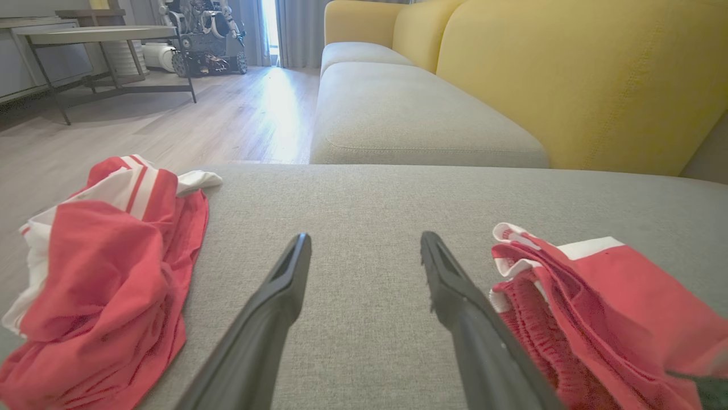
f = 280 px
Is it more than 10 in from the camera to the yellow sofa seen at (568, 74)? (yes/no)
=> yes
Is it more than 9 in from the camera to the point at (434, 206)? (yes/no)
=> yes
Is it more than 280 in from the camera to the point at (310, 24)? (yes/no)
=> no
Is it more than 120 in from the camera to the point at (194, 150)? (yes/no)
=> no
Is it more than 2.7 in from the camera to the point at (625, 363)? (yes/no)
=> yes
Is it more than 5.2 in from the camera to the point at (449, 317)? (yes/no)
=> no
